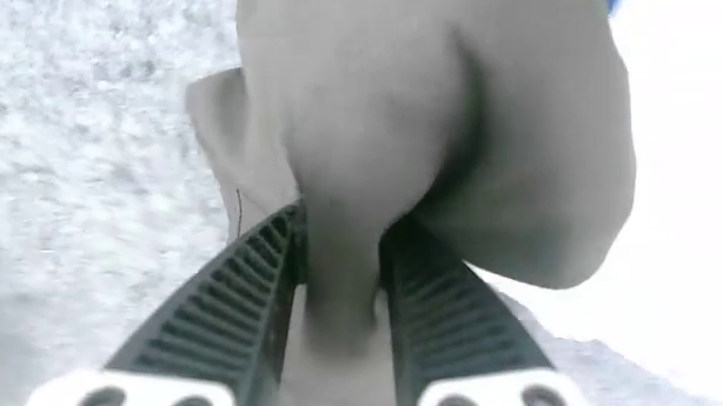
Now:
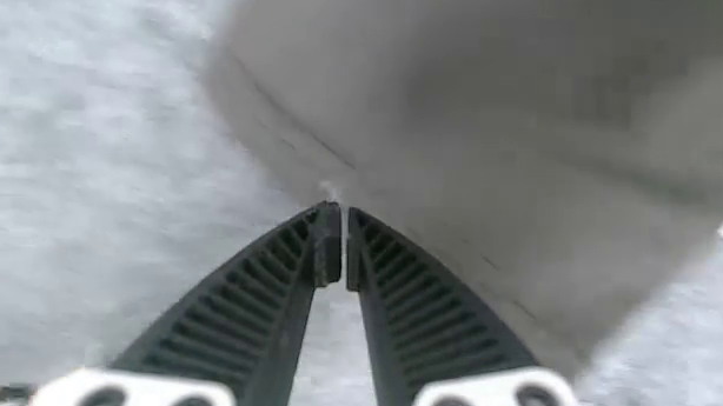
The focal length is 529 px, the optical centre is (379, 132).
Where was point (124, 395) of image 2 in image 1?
on the gripper
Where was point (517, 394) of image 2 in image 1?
on the gripper
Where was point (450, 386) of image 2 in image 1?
on the gripper
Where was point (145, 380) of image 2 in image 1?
on the gripper
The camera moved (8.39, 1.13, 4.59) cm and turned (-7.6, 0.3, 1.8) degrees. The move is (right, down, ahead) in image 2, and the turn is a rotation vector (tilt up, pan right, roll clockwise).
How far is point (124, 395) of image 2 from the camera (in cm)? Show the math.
Same point in image 1: it moves with the camera, so can't triangulate
Depth by eye ≈ 7.1 cm
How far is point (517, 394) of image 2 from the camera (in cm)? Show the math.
Same point in image 1: it moves with the camera, so can't triangulate
Depth by eye ≈ 7.5 cm
